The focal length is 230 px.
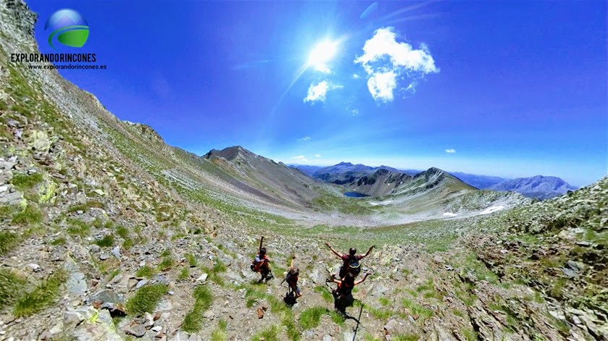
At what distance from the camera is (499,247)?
18.3 meters

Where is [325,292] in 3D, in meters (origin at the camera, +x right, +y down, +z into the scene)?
(1.05, 6.19, 11.55)

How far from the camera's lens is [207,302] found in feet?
28.5

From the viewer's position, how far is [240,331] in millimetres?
7979

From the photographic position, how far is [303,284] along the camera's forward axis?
1225cm

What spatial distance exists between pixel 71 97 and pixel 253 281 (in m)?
53.3

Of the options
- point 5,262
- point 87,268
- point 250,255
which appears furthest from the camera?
point 250,255

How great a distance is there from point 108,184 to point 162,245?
6557 mm

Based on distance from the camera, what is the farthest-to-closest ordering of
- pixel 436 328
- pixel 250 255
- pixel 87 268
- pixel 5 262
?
pixel 250 255 > pixel 436 328 > pixel 87 268 > pixel 5 262

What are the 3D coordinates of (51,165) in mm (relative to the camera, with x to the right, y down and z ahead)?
(-13287, -269, 11845)

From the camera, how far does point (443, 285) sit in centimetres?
1373

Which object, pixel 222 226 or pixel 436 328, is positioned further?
pixel 222 226

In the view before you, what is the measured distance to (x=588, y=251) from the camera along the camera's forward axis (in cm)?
1303

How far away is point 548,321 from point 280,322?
11.5 metres

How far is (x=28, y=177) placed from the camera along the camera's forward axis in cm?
1008

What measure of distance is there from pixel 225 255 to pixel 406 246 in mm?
17849

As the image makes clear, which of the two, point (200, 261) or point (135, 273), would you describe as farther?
point (200, 261)

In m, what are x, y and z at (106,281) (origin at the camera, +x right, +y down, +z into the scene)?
(-7.00, 3.95, 8.01)

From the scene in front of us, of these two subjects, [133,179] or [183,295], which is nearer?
[183,295]

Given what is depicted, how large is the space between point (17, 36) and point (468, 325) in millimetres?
54016

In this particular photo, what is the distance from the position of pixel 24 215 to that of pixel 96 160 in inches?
414

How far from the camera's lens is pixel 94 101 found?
56.4 m

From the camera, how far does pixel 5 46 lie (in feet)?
80.3
